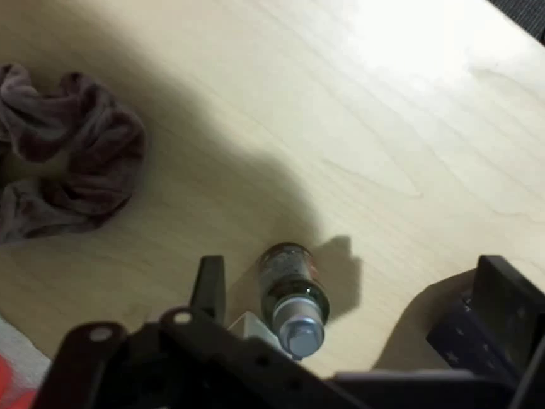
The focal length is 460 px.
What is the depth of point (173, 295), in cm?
24.9
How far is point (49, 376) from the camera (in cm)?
9.3
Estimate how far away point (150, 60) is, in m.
0.22
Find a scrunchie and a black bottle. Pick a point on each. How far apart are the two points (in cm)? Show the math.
Scrunchie: at (33, 132), depth ≈ 18.9 cm
Black bottle: at (295, 297), depth ≈ 18.7 cm
Difference in the image plane ≈ 12.6 cm
Depth difference = 18.9 − 18.7 = 0.2 cm
Distance = √(difference in the image plane² + depth difference²) = √(12.6² + 0.2²) = 12.6 cm
